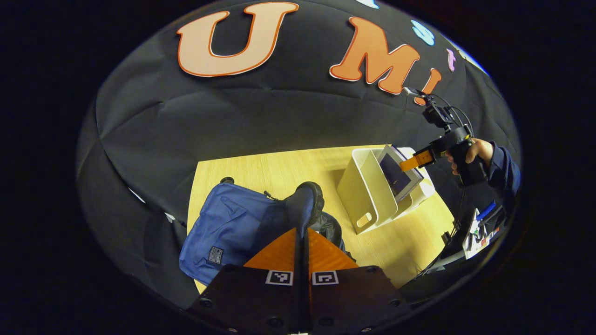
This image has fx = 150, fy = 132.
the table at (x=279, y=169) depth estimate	0.602 metres.
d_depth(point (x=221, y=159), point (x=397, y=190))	0.224 metres.
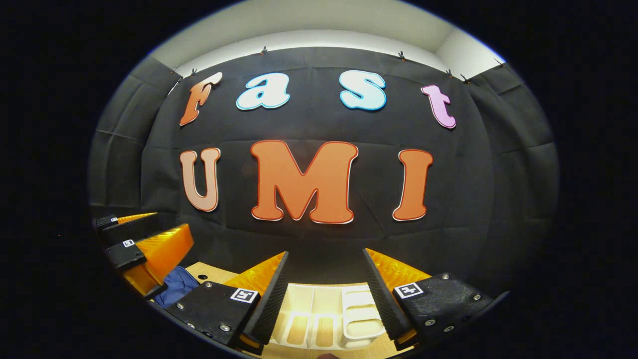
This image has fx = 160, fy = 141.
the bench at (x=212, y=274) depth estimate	0.533 metres.
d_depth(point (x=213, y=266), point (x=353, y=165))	0.098 metres.
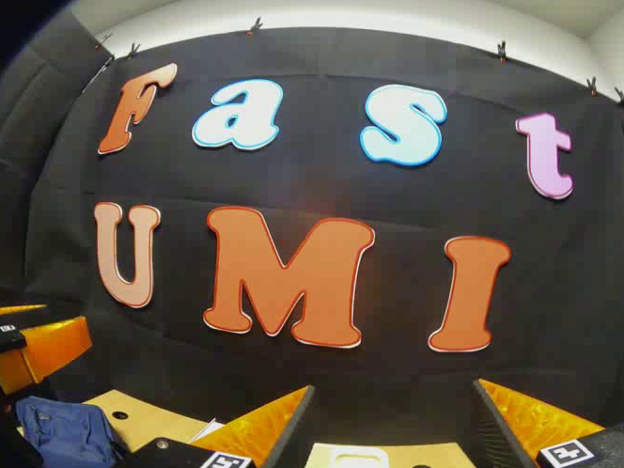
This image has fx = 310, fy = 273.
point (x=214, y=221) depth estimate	0.627 metres.
